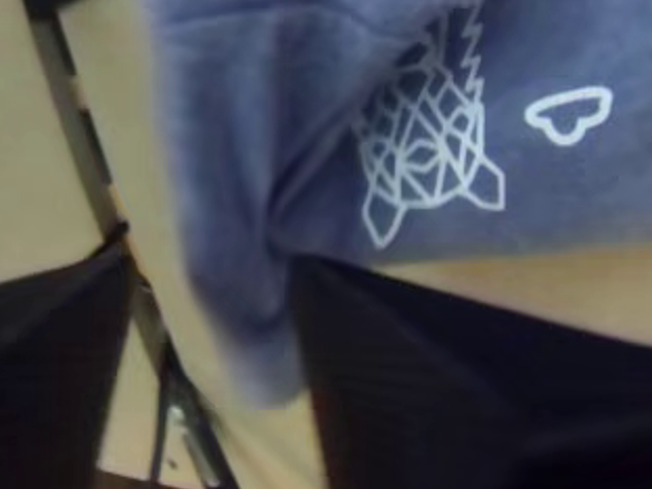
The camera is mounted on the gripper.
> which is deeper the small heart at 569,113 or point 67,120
Point 67,120, by depth.
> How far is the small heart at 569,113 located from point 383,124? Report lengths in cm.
I get 3.7 cm.
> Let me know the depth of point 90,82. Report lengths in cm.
Looks like 26.2 cm.
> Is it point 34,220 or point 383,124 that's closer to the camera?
point 383,124
